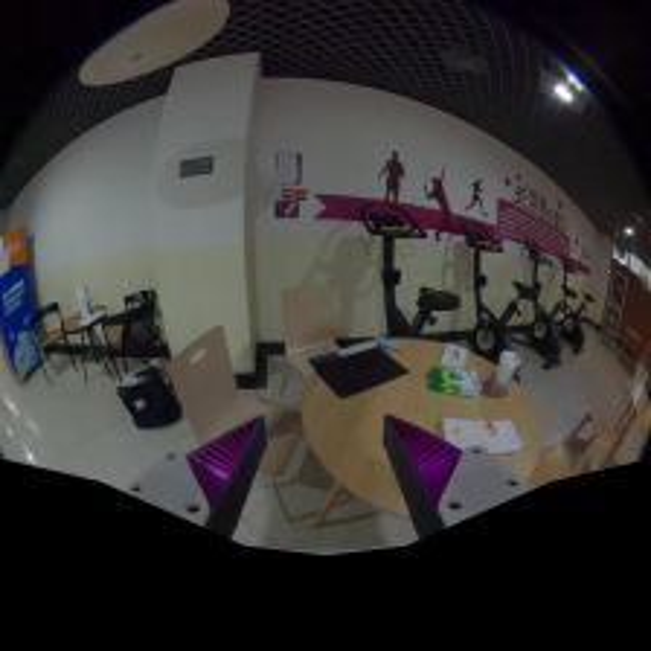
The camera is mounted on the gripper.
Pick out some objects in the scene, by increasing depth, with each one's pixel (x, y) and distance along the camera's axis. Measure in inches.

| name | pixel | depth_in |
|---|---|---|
| white paper sheet | [498, 437] | 23.5 |
| white cup | [510, 361] | 30.0 |
| green tissue pack | [449, 382] | 33.0 |
| wooden chair | [204, 382] | 39.3 |
| white paper sheet | [454, 356] | 40.1 |
| black backpack | [152, 402] | 53.9 |
| black chair | [138, 326] | 58.7 |
| black chair | [135, 300] | 63.9 |
| wooden chair | [309, 309] | 68.3 |
| white paper sheet | [289, 164] | 69.7 |
| black exercise bike | [393, 225] | 71.3 |
| black exercise bike | [489, 341] | 87.1 |

